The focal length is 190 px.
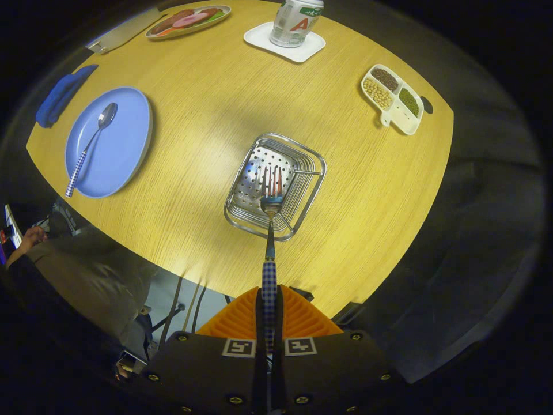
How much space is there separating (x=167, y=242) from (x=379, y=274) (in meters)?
0.42

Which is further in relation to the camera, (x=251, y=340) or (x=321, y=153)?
(x=321, y=153)

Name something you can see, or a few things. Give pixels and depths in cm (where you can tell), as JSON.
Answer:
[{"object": "plate", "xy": [128, 138], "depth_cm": 20.6}, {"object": "spoon", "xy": [106, 116]}, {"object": "holder", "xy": [276, 185]}, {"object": "fork", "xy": [270, 230]}]

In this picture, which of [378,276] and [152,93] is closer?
[152,93]

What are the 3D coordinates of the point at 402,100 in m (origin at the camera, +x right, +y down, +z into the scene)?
(0.258, -0.254, 0.258)

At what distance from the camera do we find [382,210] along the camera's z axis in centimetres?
30.6

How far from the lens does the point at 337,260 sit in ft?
1.03

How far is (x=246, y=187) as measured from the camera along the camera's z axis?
0.26 m

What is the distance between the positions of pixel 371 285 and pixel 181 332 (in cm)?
40.5

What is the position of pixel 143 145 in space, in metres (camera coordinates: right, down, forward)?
(-0.177, -0.098, 0.195)

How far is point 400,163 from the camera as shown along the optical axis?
0.29 m

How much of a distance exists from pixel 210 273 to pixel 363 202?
0.957ft

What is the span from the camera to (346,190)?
0.29m

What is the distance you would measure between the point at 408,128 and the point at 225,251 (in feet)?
1.40

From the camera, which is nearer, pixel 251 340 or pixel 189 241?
pixel 251 340

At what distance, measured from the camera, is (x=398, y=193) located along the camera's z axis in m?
0.30

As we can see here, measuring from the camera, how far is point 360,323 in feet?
1.23

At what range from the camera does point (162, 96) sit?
20.5 centimetres
